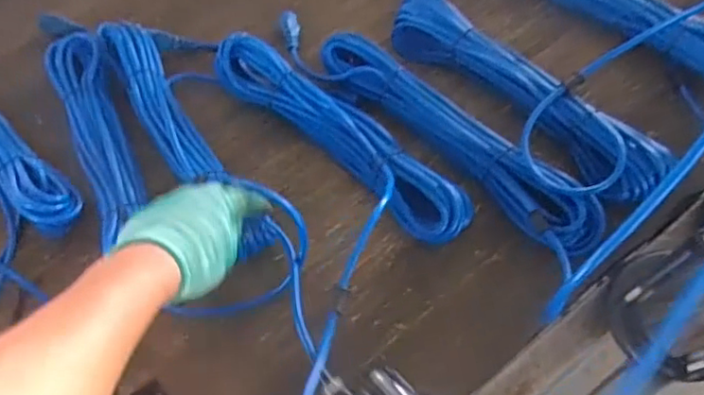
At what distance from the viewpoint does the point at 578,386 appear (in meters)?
0.541

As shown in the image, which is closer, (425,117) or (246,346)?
(246,346)

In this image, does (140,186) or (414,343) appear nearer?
(414,343)

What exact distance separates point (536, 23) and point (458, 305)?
380 millimetres

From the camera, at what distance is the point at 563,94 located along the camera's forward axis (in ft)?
2.012

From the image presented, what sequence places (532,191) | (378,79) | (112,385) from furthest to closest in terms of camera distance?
(378,79)
(532,191)
(112,385)

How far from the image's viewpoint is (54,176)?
62.7cm

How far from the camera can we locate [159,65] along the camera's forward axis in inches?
26.79

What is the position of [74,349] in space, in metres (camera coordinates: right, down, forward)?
(-0.159, 0.087, 0.334)

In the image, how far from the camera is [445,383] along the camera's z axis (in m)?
0.544

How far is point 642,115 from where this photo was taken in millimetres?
680

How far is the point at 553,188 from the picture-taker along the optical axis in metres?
0.577

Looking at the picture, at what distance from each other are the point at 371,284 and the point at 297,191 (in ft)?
0.439

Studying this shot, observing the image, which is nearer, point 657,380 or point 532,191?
point 657,380

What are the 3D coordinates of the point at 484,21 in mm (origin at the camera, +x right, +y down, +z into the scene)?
(171, -228, 754)

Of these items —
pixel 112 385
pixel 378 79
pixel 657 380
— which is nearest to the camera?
pixel 112 385

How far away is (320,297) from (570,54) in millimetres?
420

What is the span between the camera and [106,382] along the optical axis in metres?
0.352

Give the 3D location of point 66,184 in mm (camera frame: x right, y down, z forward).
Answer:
(-306, -14, 626)

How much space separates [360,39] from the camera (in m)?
0.666

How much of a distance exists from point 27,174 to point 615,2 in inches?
26.89

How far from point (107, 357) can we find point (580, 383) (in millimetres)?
413

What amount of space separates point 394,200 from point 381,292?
93mm
